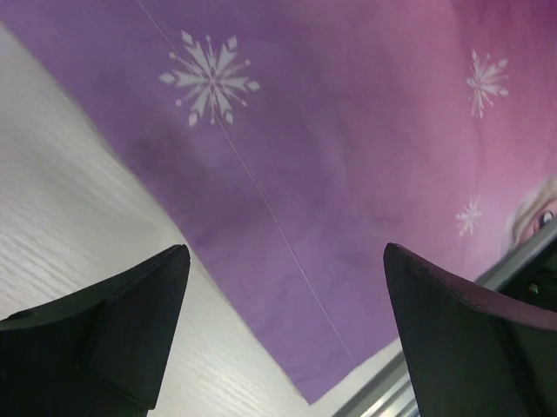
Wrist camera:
* **point (465, 229) depth (from camera):** 260mm.
* **point (47, 389) depth (from camera):** 66mm.
* **point (307, 248) depth (from camera):** 207mm.
* **point (140, 313) depth (from camera):** 102mm.
* **point (414, 268) depth (from camera):** 113mm.
* **point (224, 397) depth (from camera):** 225mm.
* **estimated depth of point (262, 77):** 161mm.
* **distance from point (140, 313) to point (414, 268):** 88mm.
